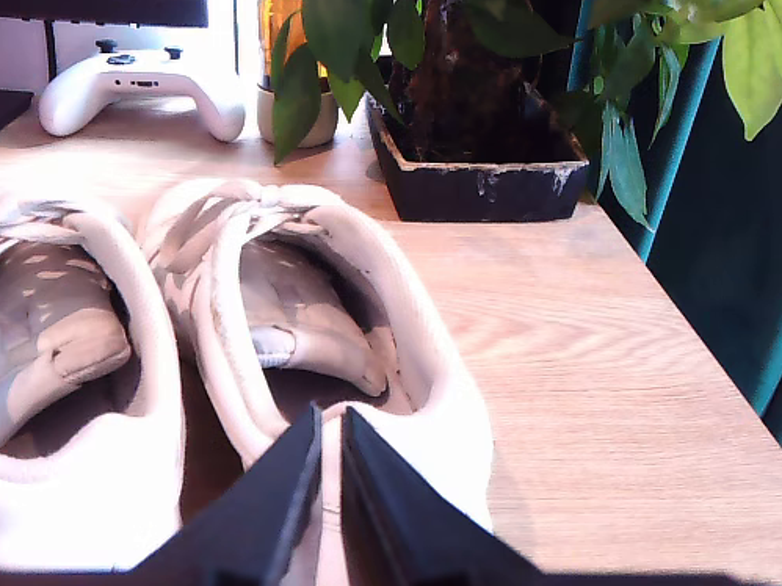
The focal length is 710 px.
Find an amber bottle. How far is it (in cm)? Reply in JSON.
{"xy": [286, 16], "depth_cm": 48.7}
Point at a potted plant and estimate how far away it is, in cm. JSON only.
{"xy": [481, 72], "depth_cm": 47.2}
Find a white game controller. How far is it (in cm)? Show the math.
Position in the image: (140, 90)
Endpoints: (46, 87), (242, 93)
Apparent size = √((242 - 46)² + (93 - 87)²) = 196 px
Real size ≈ 14.9 cm
Depth = focal length · real size / apparent size = 710 · 14.9 / 196 = 54.0 cm
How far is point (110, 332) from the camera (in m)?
0.253
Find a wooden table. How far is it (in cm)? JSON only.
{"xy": [622, 370], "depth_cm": 33.9}
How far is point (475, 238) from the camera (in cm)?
43.9
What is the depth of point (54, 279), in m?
0.267
